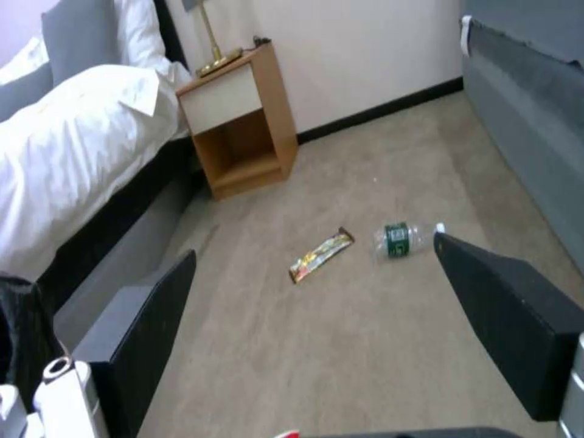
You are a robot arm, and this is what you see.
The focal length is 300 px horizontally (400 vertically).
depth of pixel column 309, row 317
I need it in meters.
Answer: 0.754 m
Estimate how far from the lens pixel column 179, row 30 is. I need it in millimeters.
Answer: 1536 mm
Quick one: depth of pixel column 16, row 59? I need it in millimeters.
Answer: 1596 mm
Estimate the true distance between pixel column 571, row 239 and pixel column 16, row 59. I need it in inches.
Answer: 92.5 in
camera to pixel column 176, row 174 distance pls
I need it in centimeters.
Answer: 154.9 cm
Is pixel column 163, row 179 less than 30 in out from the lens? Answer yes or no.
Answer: no
